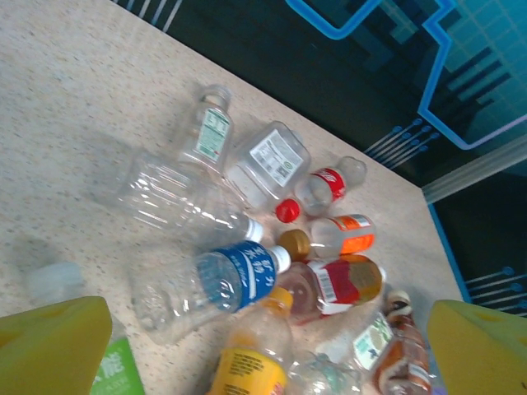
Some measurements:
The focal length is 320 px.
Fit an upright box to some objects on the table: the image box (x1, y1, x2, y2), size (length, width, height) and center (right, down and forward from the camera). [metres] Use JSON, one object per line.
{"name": "clear plastic bottle", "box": [133, 241, 291, 344], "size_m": [0.153, 0.057, 0.064], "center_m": [-0.038, 0.082, 0.305]}

